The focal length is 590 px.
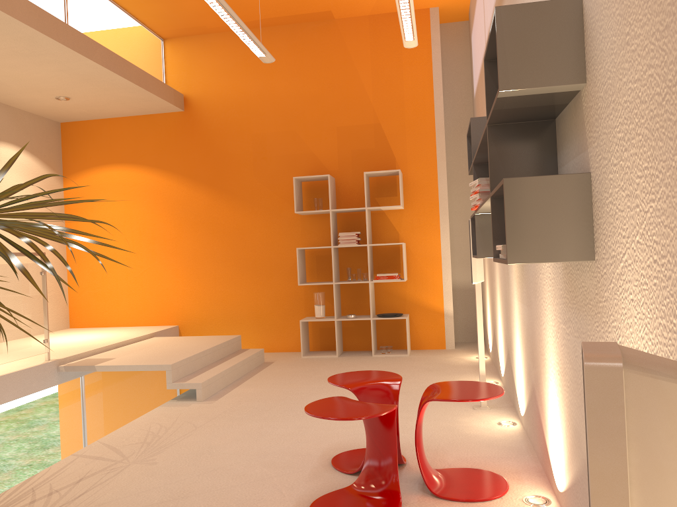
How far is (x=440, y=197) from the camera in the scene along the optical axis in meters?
6.59

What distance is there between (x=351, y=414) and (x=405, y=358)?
3784 mm

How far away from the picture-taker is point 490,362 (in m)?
5.72

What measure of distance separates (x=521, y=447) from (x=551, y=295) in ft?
3.90

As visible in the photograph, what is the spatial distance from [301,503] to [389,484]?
1.33ft

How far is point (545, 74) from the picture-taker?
176 centimetres

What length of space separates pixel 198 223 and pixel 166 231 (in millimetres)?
429

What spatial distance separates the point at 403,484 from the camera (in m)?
2.80

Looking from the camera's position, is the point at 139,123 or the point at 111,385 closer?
the point at 111,385

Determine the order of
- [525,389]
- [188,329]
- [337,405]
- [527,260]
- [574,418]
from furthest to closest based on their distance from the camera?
[188,329] → [525,389] → [337,405] → [574,418] → [527,260]

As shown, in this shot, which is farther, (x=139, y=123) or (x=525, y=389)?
(x=139, y=123)

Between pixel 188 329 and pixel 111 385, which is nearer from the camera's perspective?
pixel 111 385

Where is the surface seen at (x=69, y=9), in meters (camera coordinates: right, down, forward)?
(-2.45, -2.22, 5.34)

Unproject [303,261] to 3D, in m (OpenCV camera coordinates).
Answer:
(-0.40, 0.09, 6.69)

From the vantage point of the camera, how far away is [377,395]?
2.98 metres

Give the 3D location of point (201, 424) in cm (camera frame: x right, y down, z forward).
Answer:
(-93, 117, 399)

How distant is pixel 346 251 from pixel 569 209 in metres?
5.06

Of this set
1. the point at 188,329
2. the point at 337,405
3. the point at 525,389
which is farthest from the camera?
the point at 188,329

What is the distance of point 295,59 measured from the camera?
270 inches

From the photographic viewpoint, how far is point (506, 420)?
3.77m

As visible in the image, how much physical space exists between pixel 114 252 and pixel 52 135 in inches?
64.2

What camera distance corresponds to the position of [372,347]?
6.32 metres

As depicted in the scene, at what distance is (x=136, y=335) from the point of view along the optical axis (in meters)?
6.36
